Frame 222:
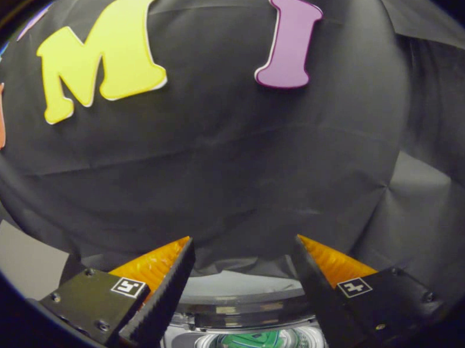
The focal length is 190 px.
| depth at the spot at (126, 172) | 44.1 centimeters |
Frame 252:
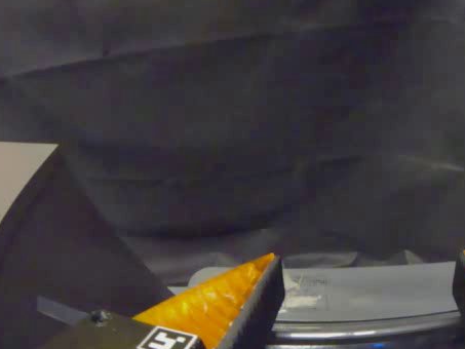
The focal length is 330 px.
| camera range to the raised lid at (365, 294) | 28.3 centimeters |
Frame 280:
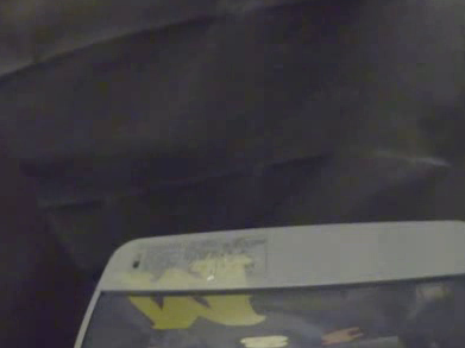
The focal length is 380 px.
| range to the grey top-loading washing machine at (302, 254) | 28.9 centimeters |
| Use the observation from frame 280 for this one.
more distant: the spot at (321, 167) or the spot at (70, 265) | the spot at (70, 265) |
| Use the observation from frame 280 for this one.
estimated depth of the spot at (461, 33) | 46.3 centimeters |
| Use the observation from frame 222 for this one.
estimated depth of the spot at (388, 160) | 37.2 centimeters |
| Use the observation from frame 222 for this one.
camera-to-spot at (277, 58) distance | 30.9 centimeters |
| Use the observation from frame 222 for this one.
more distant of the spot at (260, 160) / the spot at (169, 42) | the spot at (260, 160) |
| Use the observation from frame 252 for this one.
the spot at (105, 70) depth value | 53.8 centimeters |
